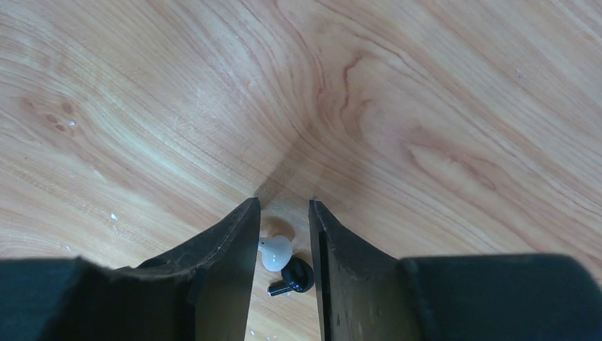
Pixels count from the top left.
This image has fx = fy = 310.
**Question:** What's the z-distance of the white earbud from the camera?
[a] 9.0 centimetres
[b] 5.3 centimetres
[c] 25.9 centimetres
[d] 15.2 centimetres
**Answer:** d

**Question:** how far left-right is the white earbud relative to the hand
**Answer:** 0.5 centimetres left

